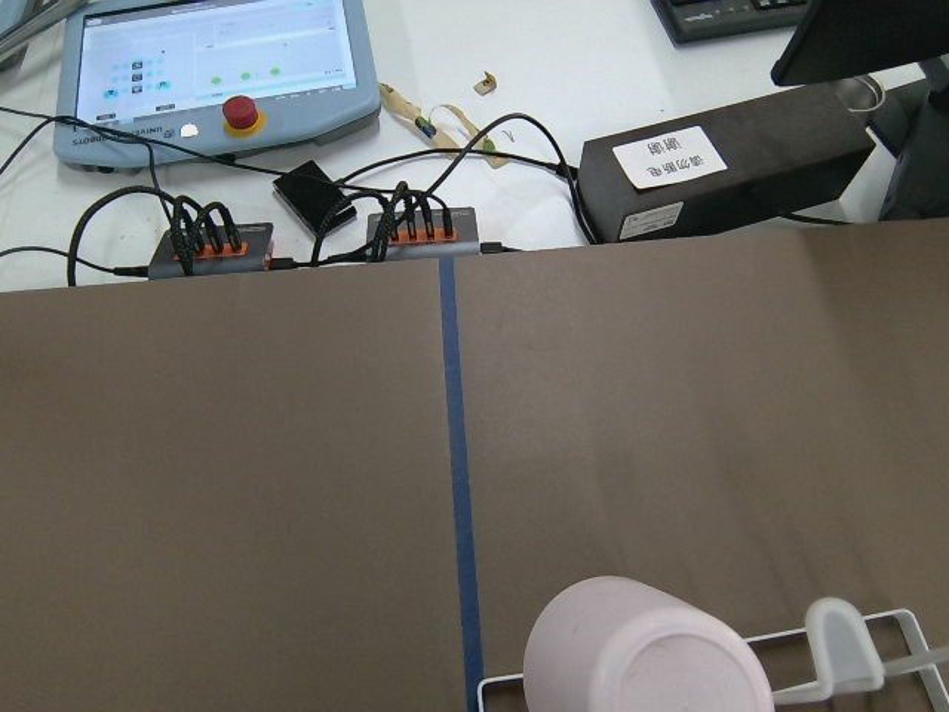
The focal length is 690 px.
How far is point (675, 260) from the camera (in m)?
0.466
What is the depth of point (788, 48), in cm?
47.3
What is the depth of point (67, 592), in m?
0.371
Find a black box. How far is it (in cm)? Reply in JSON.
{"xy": [792, 147], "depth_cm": 55.9}
